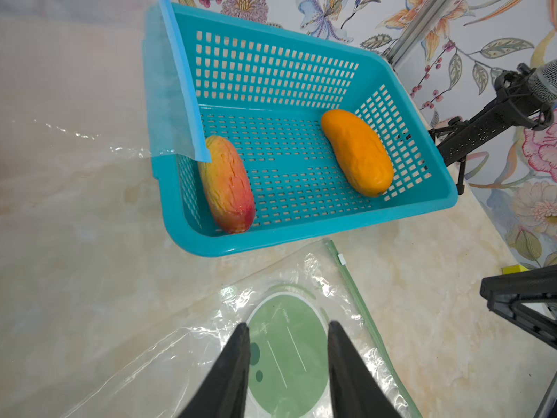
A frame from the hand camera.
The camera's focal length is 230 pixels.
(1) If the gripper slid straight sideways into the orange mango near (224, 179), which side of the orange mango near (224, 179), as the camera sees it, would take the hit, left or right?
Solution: right
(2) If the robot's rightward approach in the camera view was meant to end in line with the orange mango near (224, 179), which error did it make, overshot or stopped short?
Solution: overshot
